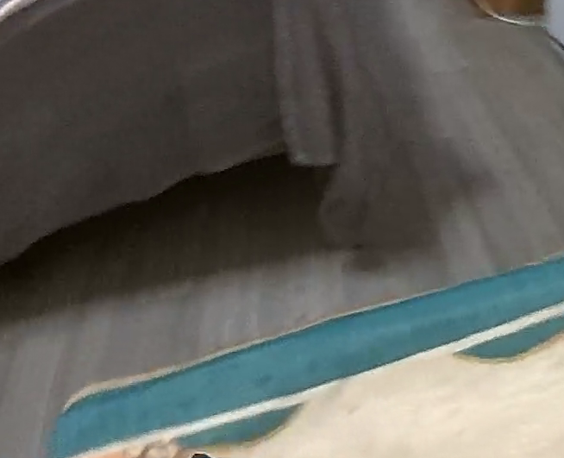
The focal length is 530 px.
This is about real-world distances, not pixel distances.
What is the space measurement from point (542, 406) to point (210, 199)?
2.608 feet

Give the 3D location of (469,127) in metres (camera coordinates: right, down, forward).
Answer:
(0.354, -0.206, 0.979)

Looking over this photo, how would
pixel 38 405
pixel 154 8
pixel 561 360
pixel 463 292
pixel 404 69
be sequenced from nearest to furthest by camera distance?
pixel 561 360
pixel 463 292
pixel 154 8
pixel 38 405
pixel 404 69

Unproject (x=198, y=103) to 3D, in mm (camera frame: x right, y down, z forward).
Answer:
(-121, -173, 721)

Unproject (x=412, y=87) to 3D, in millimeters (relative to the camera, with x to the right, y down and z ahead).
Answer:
(283, -329, 1166)

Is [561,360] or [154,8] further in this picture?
[154,8]

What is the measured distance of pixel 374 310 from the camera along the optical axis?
0.375m

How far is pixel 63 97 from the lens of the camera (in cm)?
73.6

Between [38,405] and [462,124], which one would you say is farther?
[462,124]

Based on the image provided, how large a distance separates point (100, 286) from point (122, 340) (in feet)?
0.500

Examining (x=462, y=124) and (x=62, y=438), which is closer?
(x=62, y=438)

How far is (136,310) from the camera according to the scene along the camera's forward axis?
83.2 centimetres

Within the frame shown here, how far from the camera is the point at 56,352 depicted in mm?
819

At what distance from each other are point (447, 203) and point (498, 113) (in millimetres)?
318

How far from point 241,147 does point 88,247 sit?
0.438m

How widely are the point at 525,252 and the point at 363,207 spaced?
25.1cm

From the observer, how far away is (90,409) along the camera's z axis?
1.259 ft

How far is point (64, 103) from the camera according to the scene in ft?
2.428

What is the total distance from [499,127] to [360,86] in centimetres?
38.9

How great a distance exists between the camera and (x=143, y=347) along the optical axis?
0.767 m

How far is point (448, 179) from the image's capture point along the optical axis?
867mm

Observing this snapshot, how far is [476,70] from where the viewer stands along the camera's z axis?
1.174 metres

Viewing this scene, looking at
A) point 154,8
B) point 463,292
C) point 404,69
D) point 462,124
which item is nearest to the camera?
point 463,292
